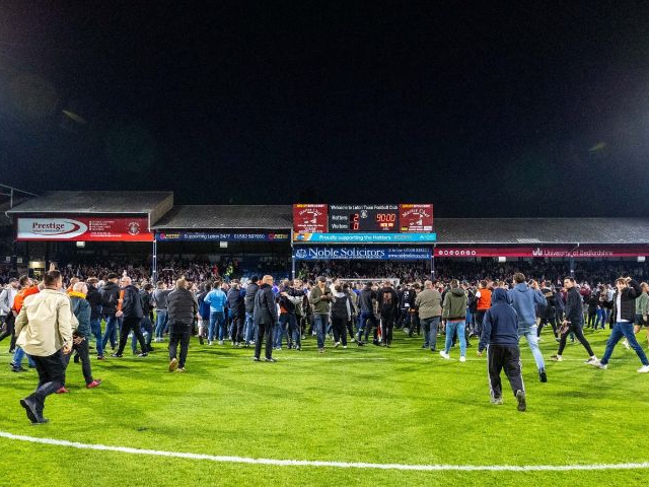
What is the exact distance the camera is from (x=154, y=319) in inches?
844

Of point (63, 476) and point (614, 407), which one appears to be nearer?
point (63, 476)

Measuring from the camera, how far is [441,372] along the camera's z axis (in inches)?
430

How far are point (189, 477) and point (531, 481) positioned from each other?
304 cm

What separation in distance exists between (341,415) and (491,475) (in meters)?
2.65

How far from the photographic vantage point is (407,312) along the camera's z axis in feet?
67.2

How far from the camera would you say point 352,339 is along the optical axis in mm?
18140

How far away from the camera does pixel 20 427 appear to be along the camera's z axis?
6777 mm

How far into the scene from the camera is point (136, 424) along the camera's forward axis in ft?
22.7

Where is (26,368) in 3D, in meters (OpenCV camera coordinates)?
(-6.02, 2.54, 11.42)

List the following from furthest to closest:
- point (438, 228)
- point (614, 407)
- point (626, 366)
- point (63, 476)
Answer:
1. point (438, 228)
2. point (626, 366)
3. point (614, 407)
4. point (63, 476)

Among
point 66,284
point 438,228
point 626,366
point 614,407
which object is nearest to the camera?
point 614,407

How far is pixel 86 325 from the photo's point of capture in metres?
10.2

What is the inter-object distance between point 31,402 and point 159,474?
2.65m

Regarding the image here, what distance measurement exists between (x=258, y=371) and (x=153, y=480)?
6118mm

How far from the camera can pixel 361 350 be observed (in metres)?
15.0

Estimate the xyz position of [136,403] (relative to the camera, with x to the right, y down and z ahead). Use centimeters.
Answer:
(-273, 232, 816)

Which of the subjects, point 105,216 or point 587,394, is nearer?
point 587,394

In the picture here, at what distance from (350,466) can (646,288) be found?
1155cm

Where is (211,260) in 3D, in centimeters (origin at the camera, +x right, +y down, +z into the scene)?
(-924, 137, 4584)

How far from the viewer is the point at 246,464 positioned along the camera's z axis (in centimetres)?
535

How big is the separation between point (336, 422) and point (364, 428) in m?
0.45
